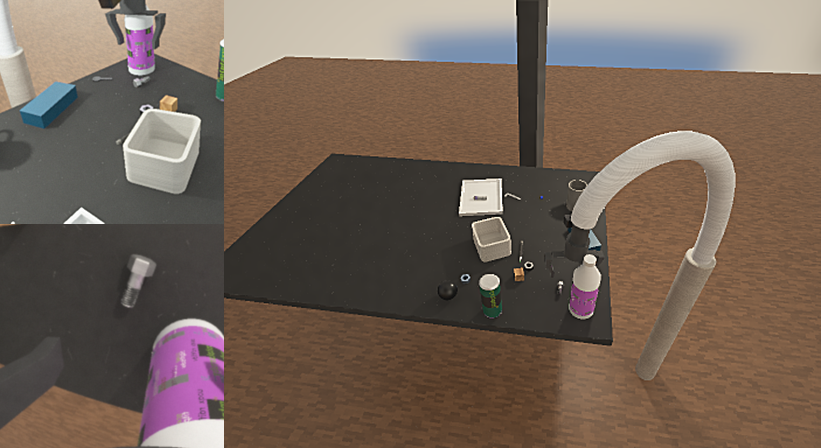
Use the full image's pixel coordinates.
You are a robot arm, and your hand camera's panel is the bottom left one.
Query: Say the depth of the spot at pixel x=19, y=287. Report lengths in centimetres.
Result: Roughly 24.2 centimetres.
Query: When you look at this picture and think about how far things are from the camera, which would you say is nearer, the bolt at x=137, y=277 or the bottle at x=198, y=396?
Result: The bottle is the nearer one.
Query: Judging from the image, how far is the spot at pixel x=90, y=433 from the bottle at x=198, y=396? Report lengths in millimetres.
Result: They're about 1415 millimetres apart.
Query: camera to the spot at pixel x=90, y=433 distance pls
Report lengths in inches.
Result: Somewhere near 56.1 inches.
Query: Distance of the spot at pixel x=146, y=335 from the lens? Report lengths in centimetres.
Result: Maybe 23.3 centimetres.
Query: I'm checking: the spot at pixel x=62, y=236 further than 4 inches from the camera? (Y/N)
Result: Y
